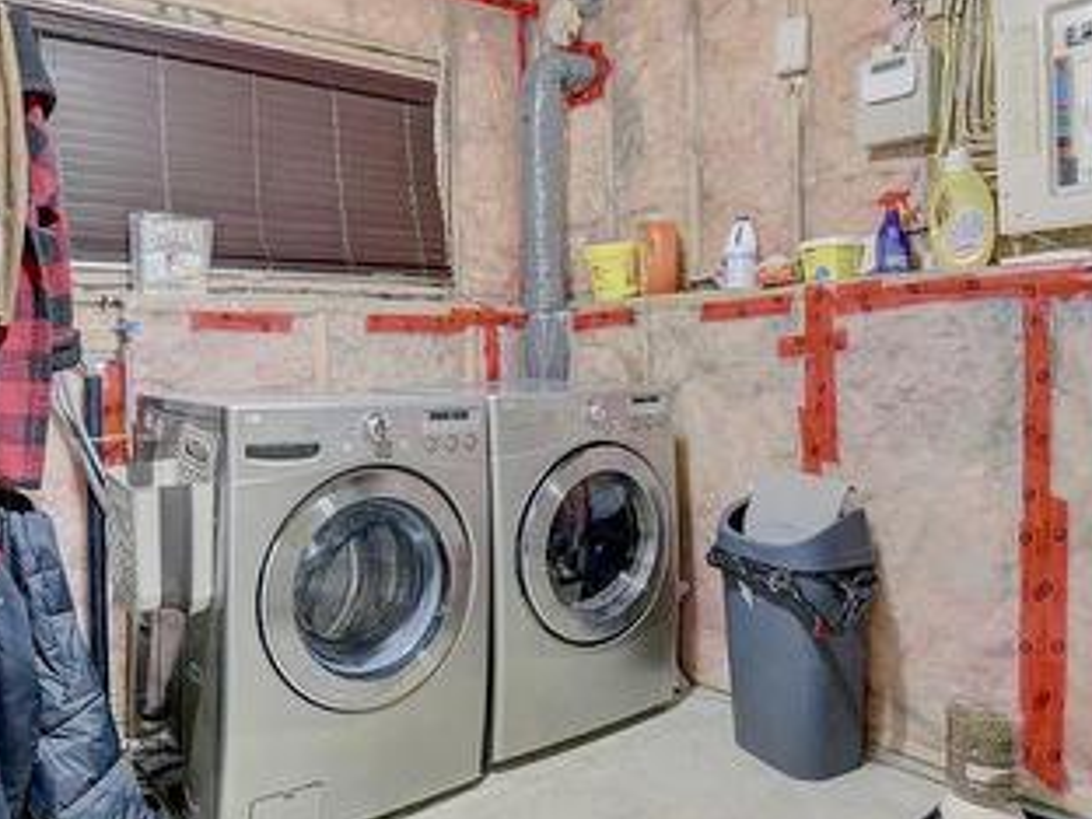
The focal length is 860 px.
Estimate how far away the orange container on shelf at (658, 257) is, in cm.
288.1
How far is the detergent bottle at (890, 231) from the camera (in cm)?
227.1
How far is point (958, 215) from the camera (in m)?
2.143
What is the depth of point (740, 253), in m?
2.623
